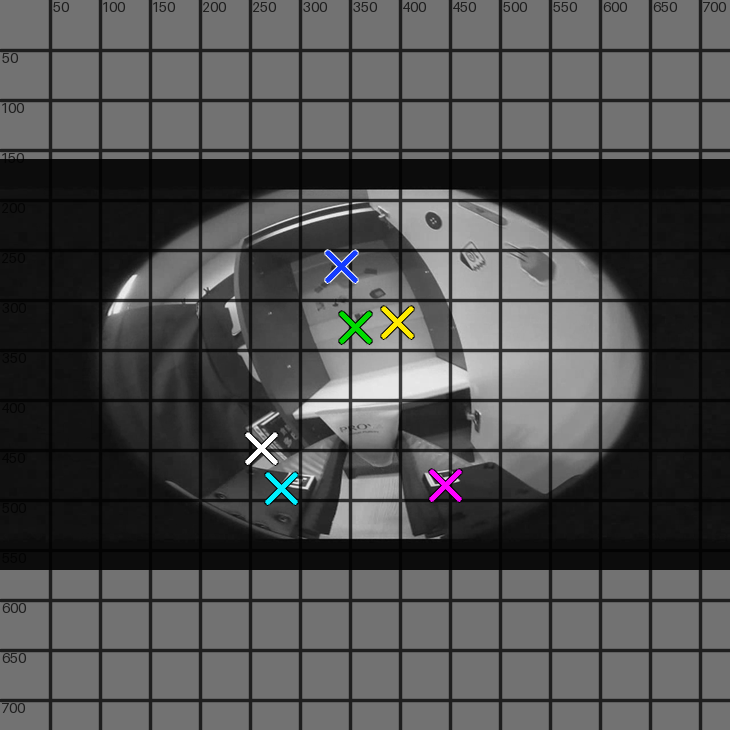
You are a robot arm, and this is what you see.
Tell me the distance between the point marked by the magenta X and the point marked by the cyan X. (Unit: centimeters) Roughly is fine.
8
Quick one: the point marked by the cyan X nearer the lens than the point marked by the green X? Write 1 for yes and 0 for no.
1
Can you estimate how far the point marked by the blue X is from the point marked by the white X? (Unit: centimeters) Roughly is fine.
115
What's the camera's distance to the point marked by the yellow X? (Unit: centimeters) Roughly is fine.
58
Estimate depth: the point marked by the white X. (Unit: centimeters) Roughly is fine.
90
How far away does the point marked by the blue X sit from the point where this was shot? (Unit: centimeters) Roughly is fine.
53
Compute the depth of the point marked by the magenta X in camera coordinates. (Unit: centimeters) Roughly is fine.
7
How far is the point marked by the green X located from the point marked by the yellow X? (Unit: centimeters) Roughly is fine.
14
